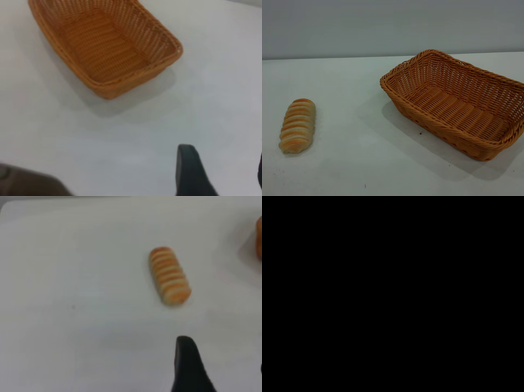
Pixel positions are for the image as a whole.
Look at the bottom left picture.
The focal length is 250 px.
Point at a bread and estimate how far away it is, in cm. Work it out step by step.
Pixel: (169, 275)
Opposite edges: (154, 282), (182, 269)
Apparent span = sqrt((182 - 154)^2 + (282 - 269)^2) = 31 px
Real span: about 6.4 cm
Distance = focal length * real span / apparent span = 250 * 6.4 / 31 = 51.6 cm
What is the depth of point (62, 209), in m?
0.679
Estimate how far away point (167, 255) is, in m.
0.545
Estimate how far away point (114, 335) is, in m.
0.486
